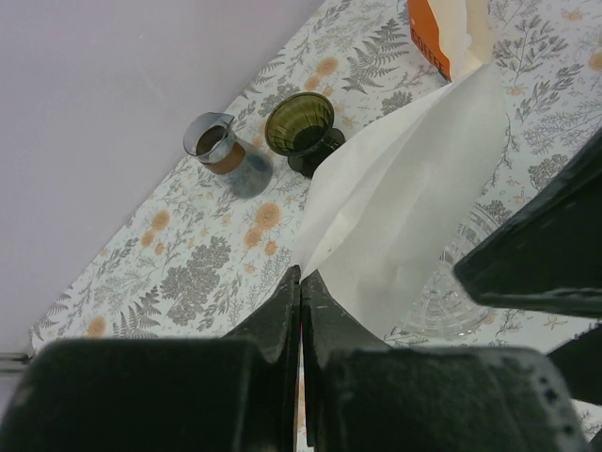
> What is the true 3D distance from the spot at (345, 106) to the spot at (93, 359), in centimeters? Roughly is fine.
61
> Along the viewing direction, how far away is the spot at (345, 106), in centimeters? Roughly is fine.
60
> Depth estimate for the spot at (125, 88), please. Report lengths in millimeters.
572
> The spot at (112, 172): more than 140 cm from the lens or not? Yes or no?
no
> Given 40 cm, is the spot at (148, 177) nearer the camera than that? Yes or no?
no
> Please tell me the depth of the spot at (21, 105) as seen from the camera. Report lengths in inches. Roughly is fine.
19
